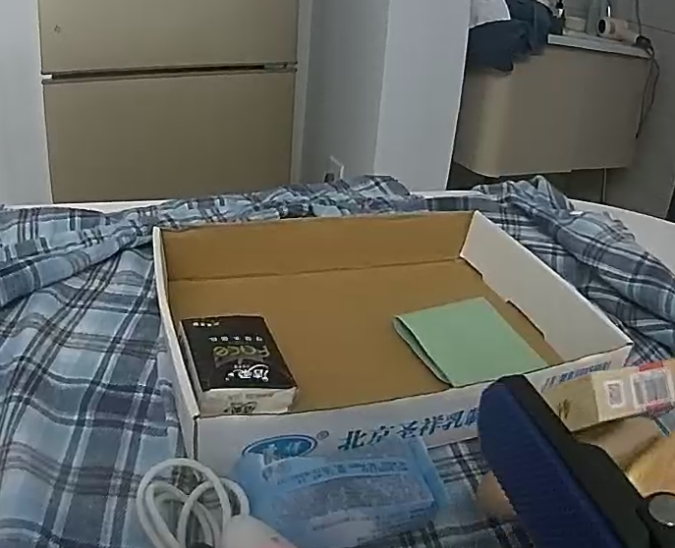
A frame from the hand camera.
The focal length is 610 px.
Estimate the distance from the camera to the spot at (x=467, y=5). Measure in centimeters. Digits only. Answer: 138.1
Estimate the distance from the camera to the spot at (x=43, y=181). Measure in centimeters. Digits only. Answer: 156.3
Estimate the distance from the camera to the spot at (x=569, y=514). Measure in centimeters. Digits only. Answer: 7.9
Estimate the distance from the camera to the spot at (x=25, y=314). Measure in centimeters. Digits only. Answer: 33.0
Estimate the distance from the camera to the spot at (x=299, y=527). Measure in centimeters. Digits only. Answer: 21.8
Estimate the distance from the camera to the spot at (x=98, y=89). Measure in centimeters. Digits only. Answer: 106.1
